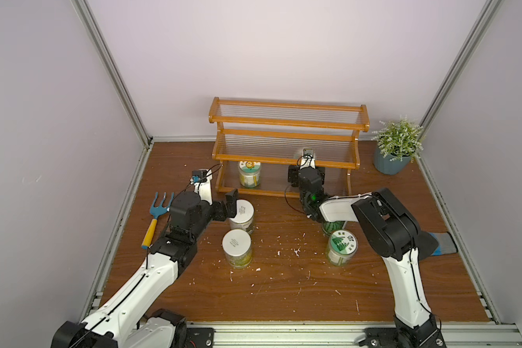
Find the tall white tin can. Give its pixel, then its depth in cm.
(236, 243), 82.6 cm
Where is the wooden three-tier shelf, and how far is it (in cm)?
(321, 131), 127.9 cm
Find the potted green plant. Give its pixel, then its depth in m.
(389, 156), 1.011 m
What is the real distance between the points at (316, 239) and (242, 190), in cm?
31.8
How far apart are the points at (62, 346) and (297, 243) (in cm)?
65.8
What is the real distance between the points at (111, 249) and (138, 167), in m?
0.36
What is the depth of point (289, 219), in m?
0.98
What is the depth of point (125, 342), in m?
0.46
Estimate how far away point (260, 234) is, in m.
0.96
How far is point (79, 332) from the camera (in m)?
0.42
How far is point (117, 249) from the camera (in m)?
0.94
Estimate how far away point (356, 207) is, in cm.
60.0
